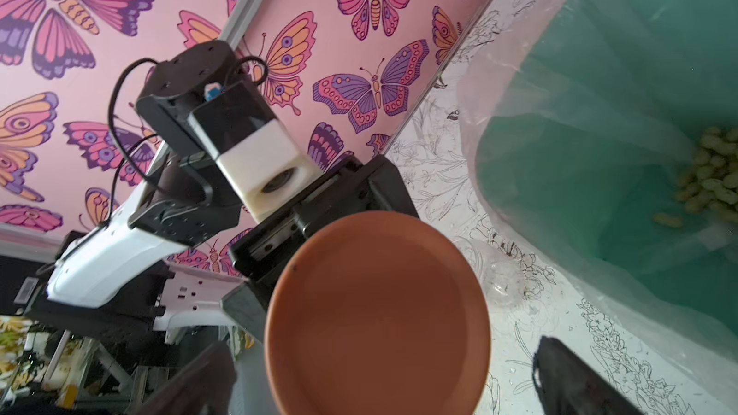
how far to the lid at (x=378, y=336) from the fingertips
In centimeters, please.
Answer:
1.4
